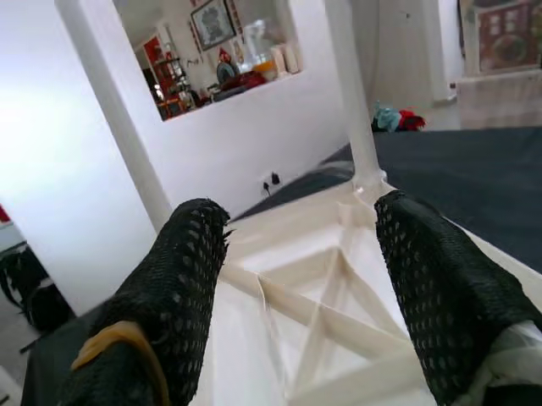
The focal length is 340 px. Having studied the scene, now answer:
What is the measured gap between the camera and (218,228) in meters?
0.091

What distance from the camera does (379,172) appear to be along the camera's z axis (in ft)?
1.462

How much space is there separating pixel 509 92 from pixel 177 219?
109.6 centimetres

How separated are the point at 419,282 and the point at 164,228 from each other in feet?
0.194

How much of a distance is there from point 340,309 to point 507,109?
0.919 meters

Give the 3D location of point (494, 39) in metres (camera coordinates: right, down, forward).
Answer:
(0.582, -0.415, 0.906)

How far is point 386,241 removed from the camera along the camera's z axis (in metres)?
0.091

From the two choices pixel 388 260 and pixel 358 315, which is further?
pixel 358 315

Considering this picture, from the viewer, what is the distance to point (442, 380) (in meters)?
0.067

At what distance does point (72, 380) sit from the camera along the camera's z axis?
58 mm

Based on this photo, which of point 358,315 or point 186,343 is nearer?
point 186,343

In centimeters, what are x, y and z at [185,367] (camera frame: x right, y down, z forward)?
(-1.7, 3.3, 6.7)

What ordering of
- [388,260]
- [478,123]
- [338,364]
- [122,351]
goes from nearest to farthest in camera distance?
1. [122,351]
2. [388,260]
3. [338,364]
4. [478,123]

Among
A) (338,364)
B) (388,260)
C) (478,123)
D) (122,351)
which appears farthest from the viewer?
(478,123)

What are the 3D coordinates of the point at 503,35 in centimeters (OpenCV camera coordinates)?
(59.9, -41.9, 89.5)

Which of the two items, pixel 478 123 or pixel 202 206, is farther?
pixel 478 123

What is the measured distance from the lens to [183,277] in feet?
0.222

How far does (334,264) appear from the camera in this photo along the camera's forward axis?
1.133ft

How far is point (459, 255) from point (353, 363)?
0.218 metres

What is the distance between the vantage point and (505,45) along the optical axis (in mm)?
897

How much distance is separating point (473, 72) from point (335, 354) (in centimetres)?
98.3

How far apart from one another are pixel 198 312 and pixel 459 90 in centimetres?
111.7

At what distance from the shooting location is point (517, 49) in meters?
0.886
